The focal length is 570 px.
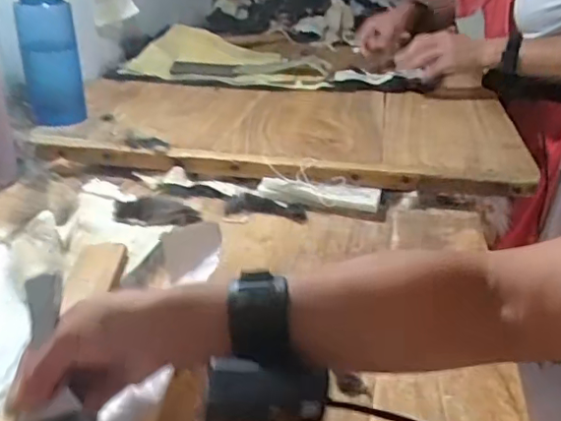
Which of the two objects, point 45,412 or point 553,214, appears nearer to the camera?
point 45,412

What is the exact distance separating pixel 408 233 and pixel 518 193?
151mm

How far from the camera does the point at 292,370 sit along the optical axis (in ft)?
1.075

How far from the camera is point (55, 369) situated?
0.347m

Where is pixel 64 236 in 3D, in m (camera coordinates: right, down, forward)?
(-0.232, 0.028, 0.608)

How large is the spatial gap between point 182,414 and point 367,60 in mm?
949

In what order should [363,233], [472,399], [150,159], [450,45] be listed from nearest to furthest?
[472,399] < [363,233] < [150,159] < [450,45]

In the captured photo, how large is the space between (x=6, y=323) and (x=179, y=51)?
2.676 ft

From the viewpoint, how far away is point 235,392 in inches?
12.57

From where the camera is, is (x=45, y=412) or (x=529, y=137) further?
(x=529, y=137)

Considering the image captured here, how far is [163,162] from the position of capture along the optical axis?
0.740 m

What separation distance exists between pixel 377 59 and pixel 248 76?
0.960ft

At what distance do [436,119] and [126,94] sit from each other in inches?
21.26

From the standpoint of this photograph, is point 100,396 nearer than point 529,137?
Yes

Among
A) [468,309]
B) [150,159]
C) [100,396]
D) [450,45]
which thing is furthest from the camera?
[450,45]

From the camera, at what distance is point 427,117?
883 mm

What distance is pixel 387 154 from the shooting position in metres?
0.745

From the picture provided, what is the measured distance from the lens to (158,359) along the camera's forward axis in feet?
1.186

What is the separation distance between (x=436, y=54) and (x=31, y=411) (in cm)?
80.8

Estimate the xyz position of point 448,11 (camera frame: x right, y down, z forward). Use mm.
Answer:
(358, -425, 1207)

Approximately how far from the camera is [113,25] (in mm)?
1124

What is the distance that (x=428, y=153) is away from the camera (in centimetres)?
74.7

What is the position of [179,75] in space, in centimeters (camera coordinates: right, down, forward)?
(-19.3, -25.8, 108.2)
